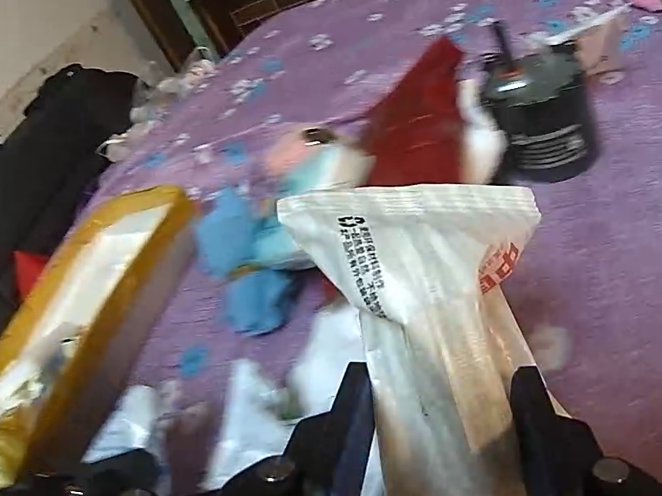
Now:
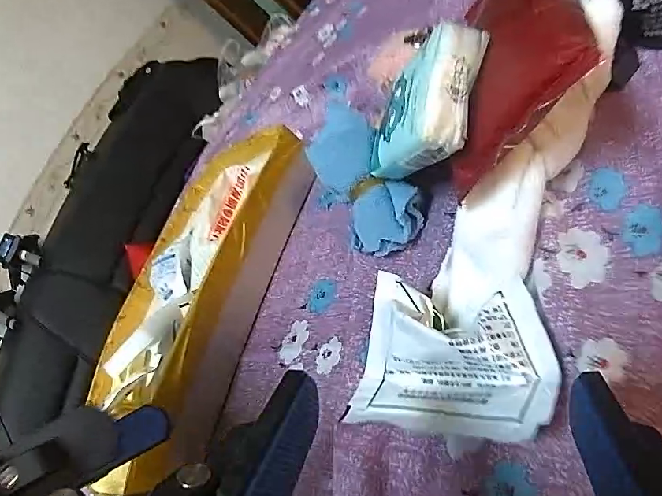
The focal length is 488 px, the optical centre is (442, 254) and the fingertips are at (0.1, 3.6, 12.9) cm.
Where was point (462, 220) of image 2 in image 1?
[322, 322]
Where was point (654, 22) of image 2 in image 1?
[533, 157]
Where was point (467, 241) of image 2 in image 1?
[324, 341]
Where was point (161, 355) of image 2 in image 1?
[42, 385]
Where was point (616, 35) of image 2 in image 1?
[494, 169]
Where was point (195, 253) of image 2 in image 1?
[84, 289]
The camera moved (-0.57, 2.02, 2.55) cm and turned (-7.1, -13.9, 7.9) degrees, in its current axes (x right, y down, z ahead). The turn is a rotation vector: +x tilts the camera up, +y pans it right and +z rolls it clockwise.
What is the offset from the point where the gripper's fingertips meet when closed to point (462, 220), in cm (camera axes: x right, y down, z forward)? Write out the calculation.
In image 1: (322, 322)
Lens distortion: small
With the camera's turn undone = (322, 322) rotated by (7.1, 13.9, -7.9) degrees = (449, 267)
Shift in y = 267 − 220 = 47 px
Pixels from centre = 267 − 254 = 13 px
Depth = (focal length × move down − pixels from centre × move ahead) / shift = (488 × 2.02 − 13 × 2.55) / 47 = (985.76 − 33.15) / 47 = 952.61 / 47 = 20.3 cm
Right of the camera = (x − centre x) × depth / focal length = (462 − 442) × 20.3 / 488 = 0.8 cm
Down from the camera = (y − centre y) × depth / focal length = (220 − 254) × 20.3 / 488 = -1.4 cm
From the fingertips = (right, down, depth) − fingertips = (0.8, -1.4, 20.3) − (0.1, 3.6, 12.9) = (0.7, -5.0, 7.4) cm
If I closed now, would that point be between the fingertips? no
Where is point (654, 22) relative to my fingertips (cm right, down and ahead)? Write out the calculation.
In image 1: (533, 157)
Lens distortion: too large to triangulate
Depth ≈ 19.0 cm
Right of the camera ≈ 9.7 cm
Down from the camera ≈ -10.7 cm
From the fingertips = (right, down, depth) − fingertips = (9.7, -10.7, 19.0) − (0.1, 3.6, 12.9) = (9.6, -14.3, 6.1) cm
If I closed now, would that point be between the fingertips? no
